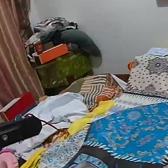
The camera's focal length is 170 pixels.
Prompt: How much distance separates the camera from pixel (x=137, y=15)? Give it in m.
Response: About 1.47m from the camera.

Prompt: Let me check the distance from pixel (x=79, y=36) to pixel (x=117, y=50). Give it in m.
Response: Around 0.41m, point to point.

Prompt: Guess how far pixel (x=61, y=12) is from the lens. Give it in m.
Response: The depth is 1.99m.

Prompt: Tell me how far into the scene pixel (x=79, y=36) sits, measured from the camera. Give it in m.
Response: Close to 1.72m.

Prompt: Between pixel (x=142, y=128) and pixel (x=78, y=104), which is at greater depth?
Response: I'd go with pixel (x=78, y=104).

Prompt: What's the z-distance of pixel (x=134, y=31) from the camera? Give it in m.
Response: Somewhere near 1.56m.

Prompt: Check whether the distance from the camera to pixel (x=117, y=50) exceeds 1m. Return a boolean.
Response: True

